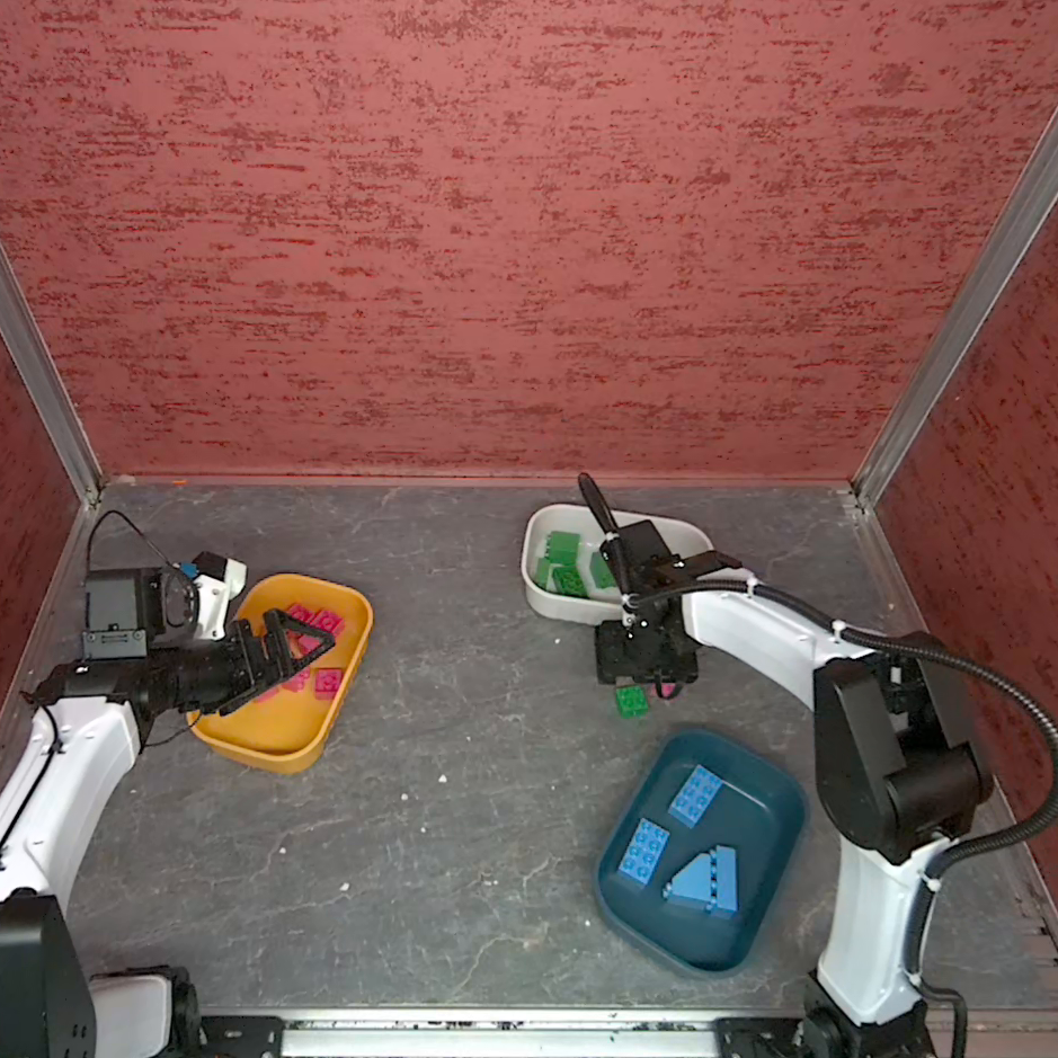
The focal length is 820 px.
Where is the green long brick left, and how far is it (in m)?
(557, 576), 1.118 m
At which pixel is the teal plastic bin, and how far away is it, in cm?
(759, 808), 91.5 cm
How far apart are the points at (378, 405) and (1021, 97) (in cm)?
81.7
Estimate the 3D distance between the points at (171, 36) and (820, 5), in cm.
63.6
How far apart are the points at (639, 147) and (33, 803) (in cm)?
85.2
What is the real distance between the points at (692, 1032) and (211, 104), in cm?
105.7
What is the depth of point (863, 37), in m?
0.816
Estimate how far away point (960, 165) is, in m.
0.918
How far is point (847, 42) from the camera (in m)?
0.818
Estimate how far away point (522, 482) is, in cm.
127.3
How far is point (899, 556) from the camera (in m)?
1.233
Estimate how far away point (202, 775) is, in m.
0.943
